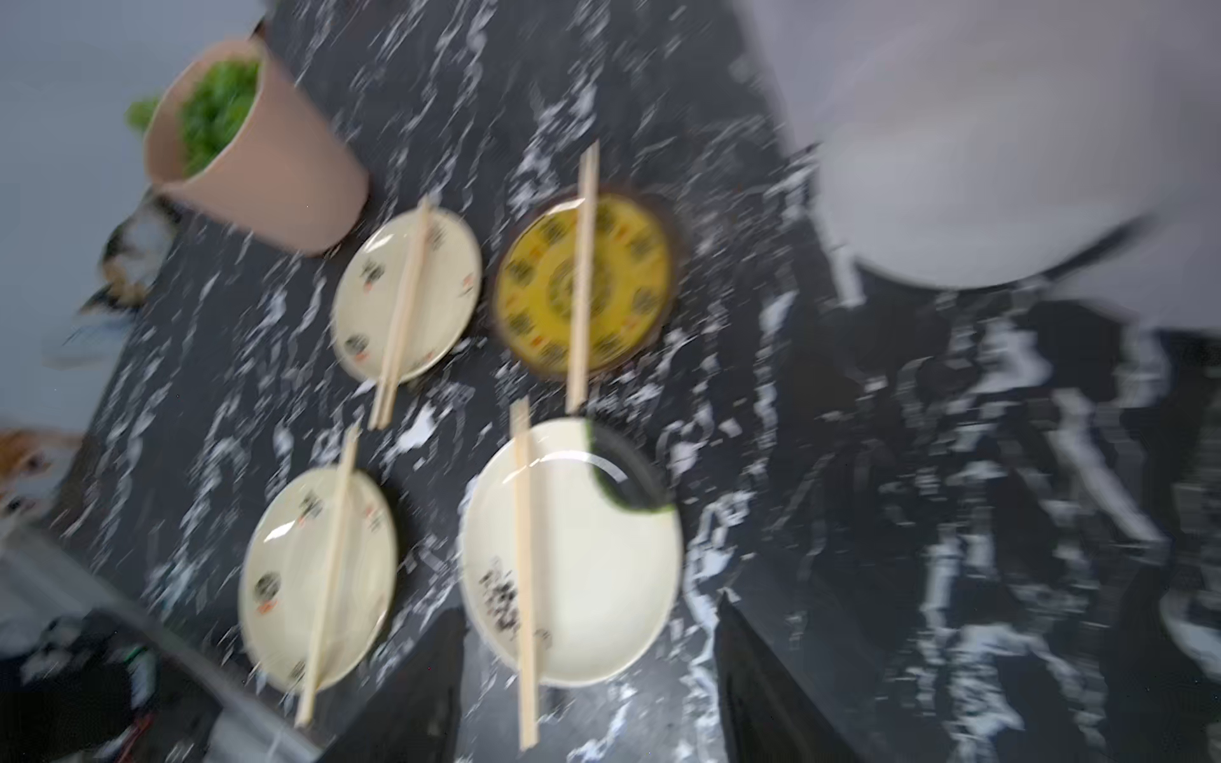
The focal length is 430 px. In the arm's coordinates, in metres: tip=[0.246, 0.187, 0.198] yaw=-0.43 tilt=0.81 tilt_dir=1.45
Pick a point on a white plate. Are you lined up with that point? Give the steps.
White plate: pixel (594, 568)
Going straight down, the gripper lands at: (686, 567)
Offset right in the picture ≈ -0.057 m
Offset up in the picture ≈ -0.002 m
Picture right, in the arm's axes = (cos(yaw), sin(yaw)) = (cos(-0.43), sin(-0.43)) = (0.909, -0.417)
Picture up, in the arm's axes = (-sin(yaw), cos(yaw)) = (0.417, 0.909)
Move = offset right × picture right + offset up × picture up = -0.057 × (0.909, -0.417) + (-0.002) × (0.417, 0.909) = (-0.053, 0.022) m
Target = tip + move = (0.246, 0.187) + (-0.053, 0.022) = (0.193, 0.209) m
Length of the move = √((-0.053)² + 0.022²) = 0.057 m
Lined up (within 0.02 m)? 0.057 ≥ 0.02, so no
